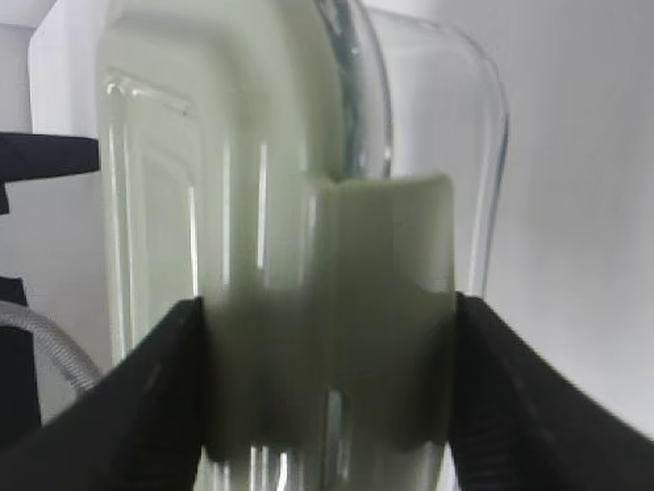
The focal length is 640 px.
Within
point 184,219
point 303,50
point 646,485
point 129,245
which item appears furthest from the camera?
point 129,245

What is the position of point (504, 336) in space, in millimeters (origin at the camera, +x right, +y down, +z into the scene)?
(27, 14, 101)

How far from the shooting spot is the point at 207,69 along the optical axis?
9.6 cm

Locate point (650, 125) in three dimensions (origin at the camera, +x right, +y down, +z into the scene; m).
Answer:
(0.087, -0.032, 0.172)

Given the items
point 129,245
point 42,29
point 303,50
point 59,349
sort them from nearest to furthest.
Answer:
point 303,50, point 129,245, point 59,349, point 42,29

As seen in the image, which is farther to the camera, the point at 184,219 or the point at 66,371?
the point at 66,371

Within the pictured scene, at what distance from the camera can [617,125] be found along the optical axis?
17.9cm

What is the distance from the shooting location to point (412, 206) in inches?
3.51

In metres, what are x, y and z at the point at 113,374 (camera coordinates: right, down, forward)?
(-0.029, 0.018, 0.091)

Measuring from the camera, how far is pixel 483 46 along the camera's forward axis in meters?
0.216

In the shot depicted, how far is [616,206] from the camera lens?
0.182 meters

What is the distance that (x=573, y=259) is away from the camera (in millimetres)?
196

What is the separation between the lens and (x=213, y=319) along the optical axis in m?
0.104

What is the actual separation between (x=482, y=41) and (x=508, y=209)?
0.058 m

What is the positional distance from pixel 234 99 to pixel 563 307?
14.5 cm

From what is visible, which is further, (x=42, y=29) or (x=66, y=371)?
(x=42, y=29)

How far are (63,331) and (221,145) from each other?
29.9 centimetres

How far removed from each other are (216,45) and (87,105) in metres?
0.626

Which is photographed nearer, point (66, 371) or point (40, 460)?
point (40, 460)

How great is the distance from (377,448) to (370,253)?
0.031 metres

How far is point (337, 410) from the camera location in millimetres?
94

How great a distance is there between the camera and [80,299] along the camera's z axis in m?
0.394

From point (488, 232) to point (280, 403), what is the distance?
0.468 feet
